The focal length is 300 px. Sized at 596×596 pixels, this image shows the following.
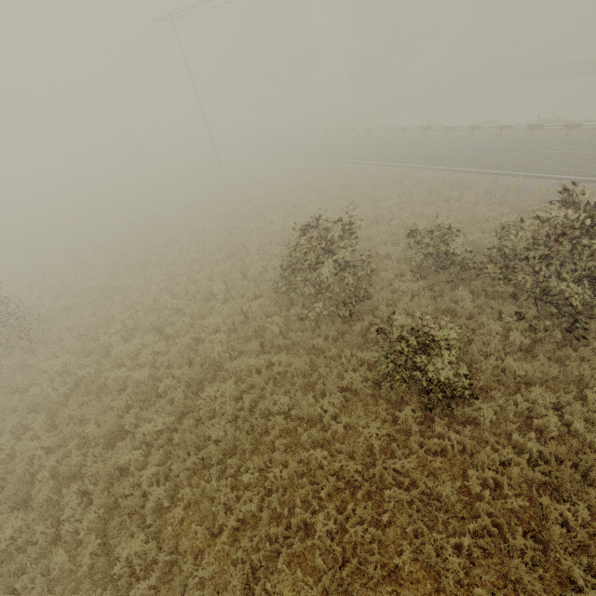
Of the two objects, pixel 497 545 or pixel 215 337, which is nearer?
pixel 497 545

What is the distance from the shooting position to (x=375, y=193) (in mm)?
17172

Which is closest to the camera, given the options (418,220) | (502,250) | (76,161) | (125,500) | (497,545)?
(497,545)

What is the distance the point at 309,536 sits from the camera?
562 cm

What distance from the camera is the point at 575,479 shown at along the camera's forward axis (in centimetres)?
554

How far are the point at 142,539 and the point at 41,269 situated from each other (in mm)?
18311

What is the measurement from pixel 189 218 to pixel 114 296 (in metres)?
7.97

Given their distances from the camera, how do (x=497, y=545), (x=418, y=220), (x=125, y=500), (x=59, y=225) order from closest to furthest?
(x=497, y=545), (x=125, y=500), (x=418, y=220), (x=59, y=225)

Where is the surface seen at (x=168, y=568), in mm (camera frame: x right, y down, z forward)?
(-2495, 5195, 5723)

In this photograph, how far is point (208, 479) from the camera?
6.90 metres

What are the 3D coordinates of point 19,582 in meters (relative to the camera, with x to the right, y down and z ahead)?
(-5.33, 5.44, 5.70)

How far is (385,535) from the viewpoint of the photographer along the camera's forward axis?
5512mm

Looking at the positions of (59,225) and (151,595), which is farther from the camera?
(59,225)

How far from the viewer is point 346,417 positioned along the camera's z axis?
738cm

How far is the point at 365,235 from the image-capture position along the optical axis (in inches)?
542

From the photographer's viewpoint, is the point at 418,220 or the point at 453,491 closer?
the point at 453,491
